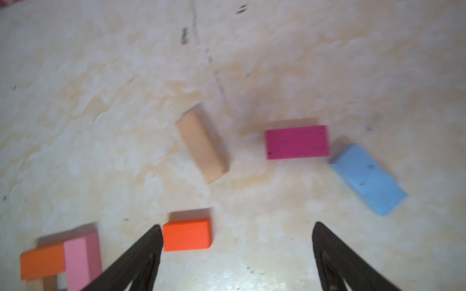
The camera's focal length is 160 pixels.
(1) Gripper needs to face the pink block near [75, 262]. What's the shift across and up/down?
Solution: left by 17.6cm and down by 10.2cm
(2) Fingertips to the small orange block near [186, 234]: how far?
Solution: about 9.7cm
(3) How far does the hand have to reach forward to get level with the pink block near [75, 262]?
Solution: about 4.2cm
